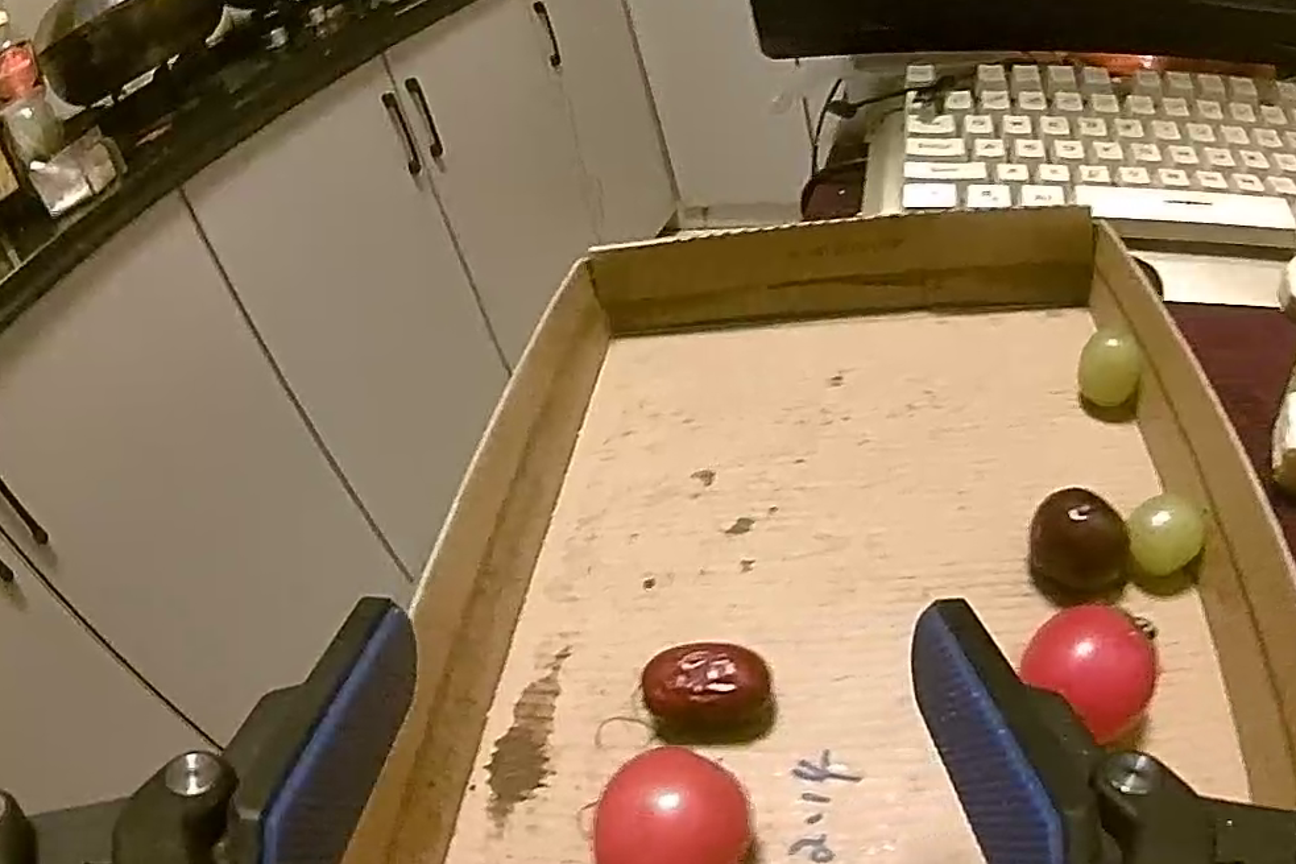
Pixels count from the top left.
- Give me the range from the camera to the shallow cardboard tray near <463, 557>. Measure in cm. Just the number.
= 21.2
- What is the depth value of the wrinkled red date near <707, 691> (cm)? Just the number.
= 17.6
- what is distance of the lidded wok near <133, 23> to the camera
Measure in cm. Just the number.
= 80.3
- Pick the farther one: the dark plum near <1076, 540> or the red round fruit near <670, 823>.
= dark plum
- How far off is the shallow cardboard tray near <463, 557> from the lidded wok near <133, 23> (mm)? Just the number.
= 1006
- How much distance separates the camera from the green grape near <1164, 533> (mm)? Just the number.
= 179
